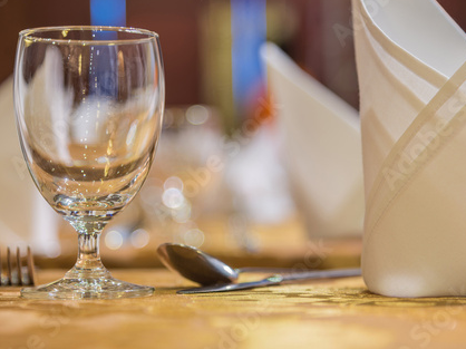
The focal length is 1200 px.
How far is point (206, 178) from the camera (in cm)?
144.0
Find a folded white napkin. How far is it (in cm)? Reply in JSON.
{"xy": [319, 148], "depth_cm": 113.0}
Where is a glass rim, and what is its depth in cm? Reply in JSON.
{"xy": [88, 28], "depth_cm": 63.7}
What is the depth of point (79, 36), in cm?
63.6
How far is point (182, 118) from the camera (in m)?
1.424
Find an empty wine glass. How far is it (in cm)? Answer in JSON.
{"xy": [88, 134], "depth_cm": 62.4}
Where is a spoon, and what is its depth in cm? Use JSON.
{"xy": [213, 265], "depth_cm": 68.5}
